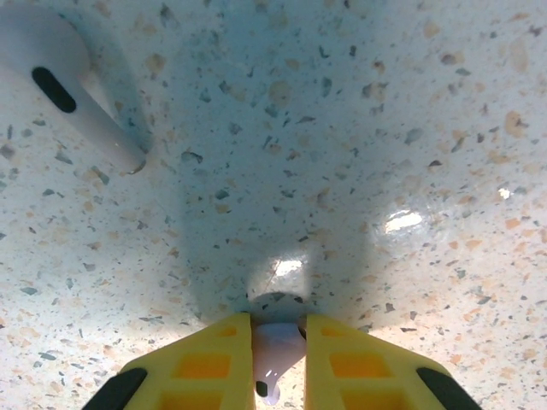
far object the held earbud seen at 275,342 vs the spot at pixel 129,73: held earbud seen at 275,342
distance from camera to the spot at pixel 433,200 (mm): 74
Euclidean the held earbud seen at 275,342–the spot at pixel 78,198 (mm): 61
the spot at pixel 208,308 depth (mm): 91
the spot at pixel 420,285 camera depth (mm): 85
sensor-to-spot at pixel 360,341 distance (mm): 74
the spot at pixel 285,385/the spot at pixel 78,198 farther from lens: spot at pixel 285,385
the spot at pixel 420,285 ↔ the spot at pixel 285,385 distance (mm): 53
